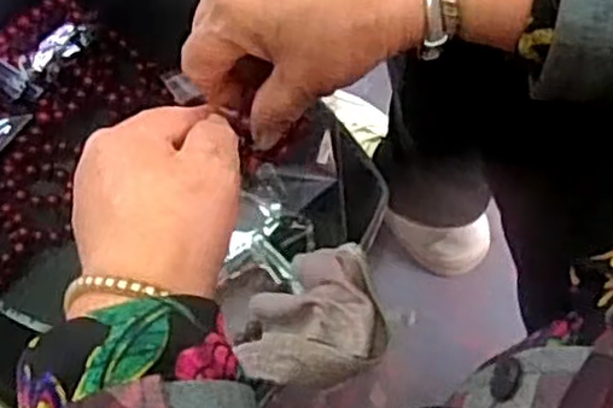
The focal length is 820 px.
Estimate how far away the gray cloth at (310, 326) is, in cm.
62.8
